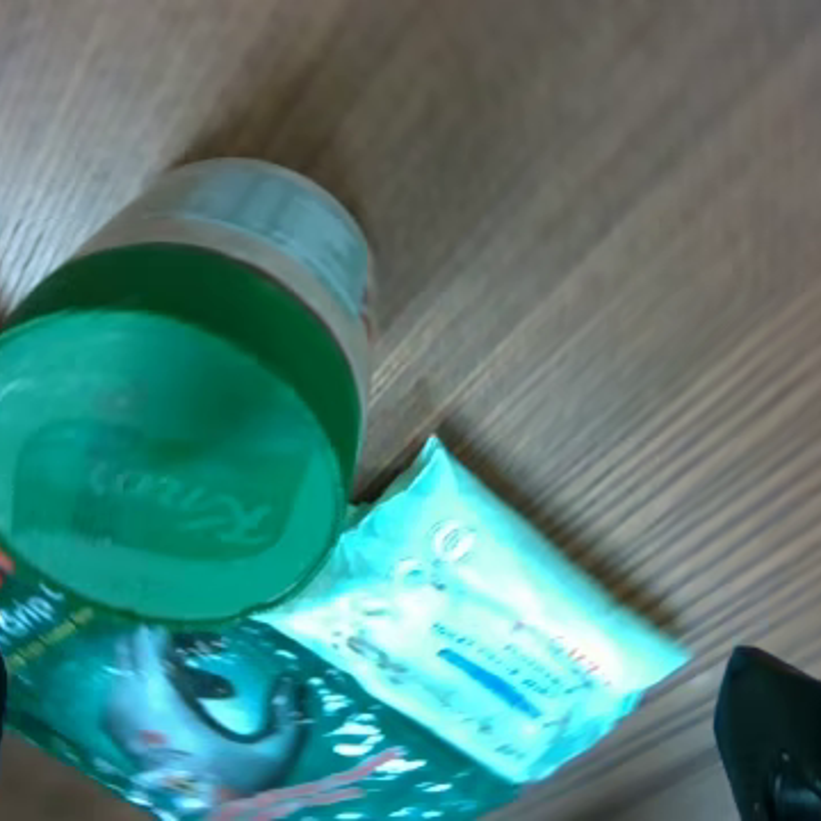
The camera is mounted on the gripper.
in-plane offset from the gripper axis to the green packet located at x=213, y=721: 5.5 cm left, 14.6 cm down
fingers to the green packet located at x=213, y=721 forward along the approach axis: 12.6 cm
